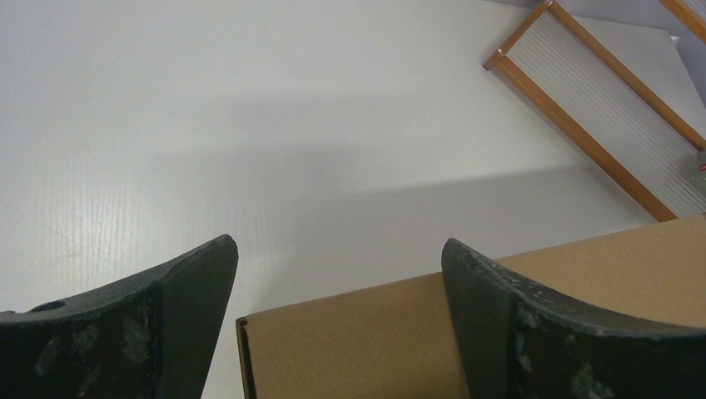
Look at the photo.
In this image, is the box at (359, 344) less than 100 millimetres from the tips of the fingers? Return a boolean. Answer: true
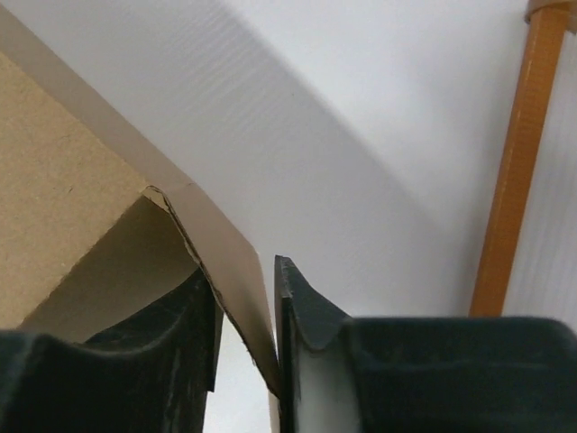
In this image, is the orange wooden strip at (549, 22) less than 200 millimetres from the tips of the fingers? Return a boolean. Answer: false
